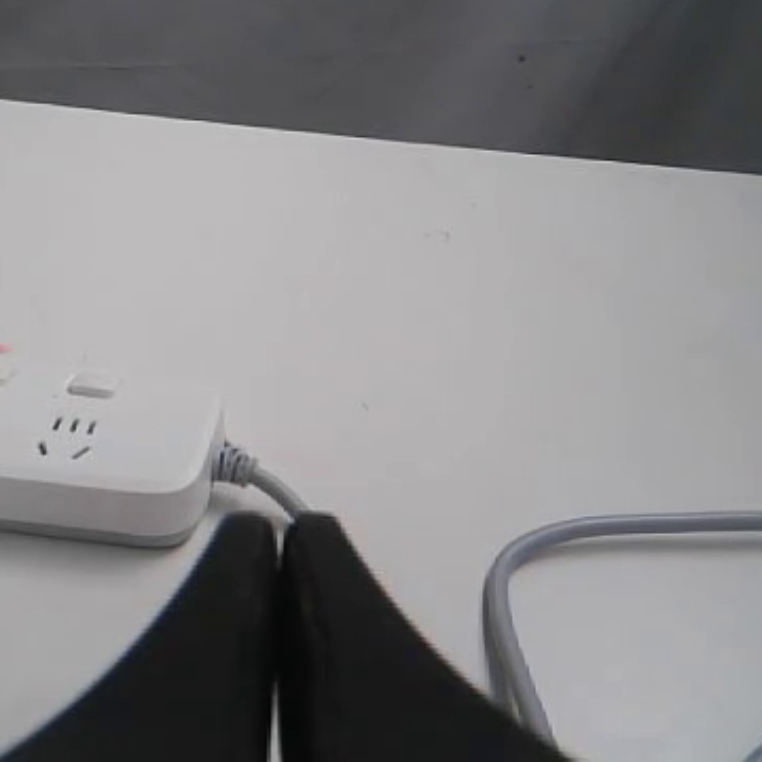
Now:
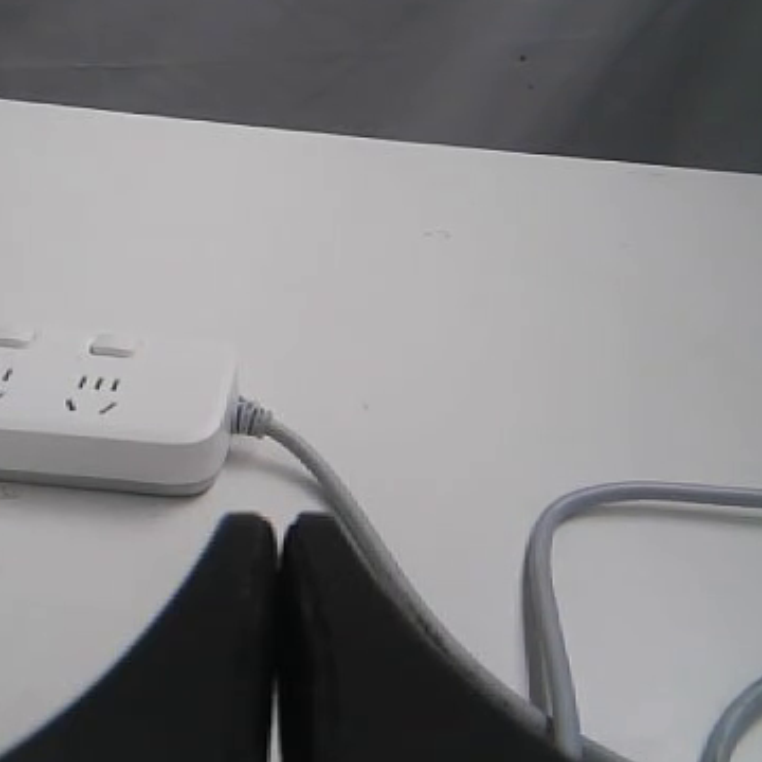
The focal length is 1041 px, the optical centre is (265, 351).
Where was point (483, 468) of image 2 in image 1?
[467, 508]
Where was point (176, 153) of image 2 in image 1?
[165, 167]
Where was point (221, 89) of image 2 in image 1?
[221, 91]
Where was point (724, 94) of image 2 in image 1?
[732, 96]
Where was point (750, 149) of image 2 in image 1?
[758, 152]
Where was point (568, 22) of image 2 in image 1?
[573, 23]
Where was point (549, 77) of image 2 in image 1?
[553, 79]
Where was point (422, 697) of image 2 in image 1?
on the gripper
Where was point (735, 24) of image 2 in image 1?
[744, 25]
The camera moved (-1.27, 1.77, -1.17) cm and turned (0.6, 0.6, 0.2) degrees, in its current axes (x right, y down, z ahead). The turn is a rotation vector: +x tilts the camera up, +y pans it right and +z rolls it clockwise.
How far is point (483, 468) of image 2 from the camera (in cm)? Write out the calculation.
Match in image 1: (467, 508)
Lens distortion: small
Without the rotation = (467, 508) rotated by (-0.6, -0.6, -0.2) degrees = (457, 518)
Shift in y = 518 - 468 = 50 px
Pixels from centre = 518 - 351 = 167 px
Depth = (focal length * move down - pixels from centre * move ahead) / shift = (1041 * 1.77 - 167 * (-1.17)) / 50 = (1842.57 - (-195.39)) / 50 = 2037.96 / 50 = 40.8 cm
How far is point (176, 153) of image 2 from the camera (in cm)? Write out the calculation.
Match in image 1: (165, 167)
Lens distortion: small
Without the rotation = (165, 167) rotated by (-0.6, -0.6, -0.2) degrees = (154, 178)
Shift in y = 178 - 153 = 25 px
Pixels from centre = 178 - 351 = -173 px
Depth = (focal length * move down - pixels from centre * move ahead) / shift = (1041 * 1.77 - (-173) * (-1.17)) / 25 = (1842.57 - 202.41) / 25 = 1640.16 / 25 = 65.6 cm
